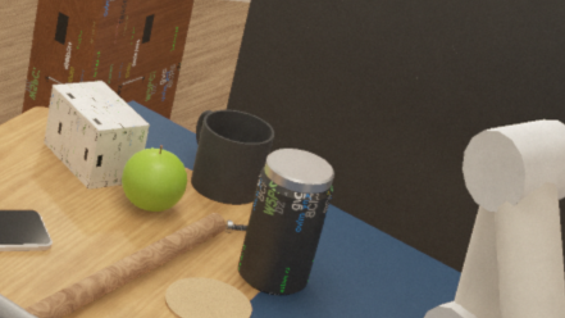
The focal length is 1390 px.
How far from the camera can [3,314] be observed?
134.2 centimetres

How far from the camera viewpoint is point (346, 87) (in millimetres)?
1986

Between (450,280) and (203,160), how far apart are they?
32.7 centimetres

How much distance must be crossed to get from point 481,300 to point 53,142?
0.679 m

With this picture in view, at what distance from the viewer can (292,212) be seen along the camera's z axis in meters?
1.463

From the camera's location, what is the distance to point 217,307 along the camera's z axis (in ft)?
4.806

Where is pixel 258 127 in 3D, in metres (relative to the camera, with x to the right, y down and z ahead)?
(-0.030, -0.038, 1.709)

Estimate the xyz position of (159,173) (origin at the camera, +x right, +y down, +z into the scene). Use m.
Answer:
(-0.139, 0.017, 1.578)

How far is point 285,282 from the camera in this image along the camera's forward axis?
4.936 ft

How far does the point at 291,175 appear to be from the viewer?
4.780 ft

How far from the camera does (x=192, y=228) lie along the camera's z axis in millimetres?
1554

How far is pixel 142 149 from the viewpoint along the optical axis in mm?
1648

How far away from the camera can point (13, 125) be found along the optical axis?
1.730 metres

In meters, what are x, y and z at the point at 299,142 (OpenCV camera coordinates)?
(0.025, -0.024, 2.059)
